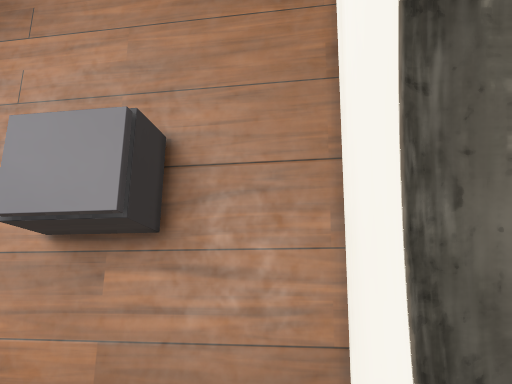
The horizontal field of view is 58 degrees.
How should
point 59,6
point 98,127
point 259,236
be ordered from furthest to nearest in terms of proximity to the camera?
point 59,6, point 259,236, point 98,127

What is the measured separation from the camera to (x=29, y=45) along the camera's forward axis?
1398mm

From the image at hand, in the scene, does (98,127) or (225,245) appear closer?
(98,127)

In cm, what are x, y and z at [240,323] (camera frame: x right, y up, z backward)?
(-3.6, -30.4, -105.8)

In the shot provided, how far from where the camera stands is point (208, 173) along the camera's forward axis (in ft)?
3.848

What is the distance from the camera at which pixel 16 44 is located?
55.49 inches

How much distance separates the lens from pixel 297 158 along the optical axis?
44.79 inches

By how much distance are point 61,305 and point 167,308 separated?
28.3cm

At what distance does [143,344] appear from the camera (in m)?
1.088

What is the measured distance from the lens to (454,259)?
266mm

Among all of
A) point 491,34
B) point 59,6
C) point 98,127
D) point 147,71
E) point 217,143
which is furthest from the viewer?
point 59,6

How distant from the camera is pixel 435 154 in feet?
1.011

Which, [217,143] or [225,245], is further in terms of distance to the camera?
[217,143]

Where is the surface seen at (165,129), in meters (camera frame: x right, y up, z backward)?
(-0.244, 0.168, -1.231)

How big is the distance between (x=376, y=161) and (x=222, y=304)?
1.082 metres

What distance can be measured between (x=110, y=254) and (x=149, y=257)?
0.107m

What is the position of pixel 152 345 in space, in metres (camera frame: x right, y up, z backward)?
(-0.245, -0.364, -1.083)

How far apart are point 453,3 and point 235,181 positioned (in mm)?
923

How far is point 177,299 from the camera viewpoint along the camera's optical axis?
1101 mm

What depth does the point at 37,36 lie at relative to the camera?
140.2 cm

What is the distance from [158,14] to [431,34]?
1.181 m

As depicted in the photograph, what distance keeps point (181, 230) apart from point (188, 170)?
0.518 feet

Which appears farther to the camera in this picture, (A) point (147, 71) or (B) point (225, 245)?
(A) point (147, 71)
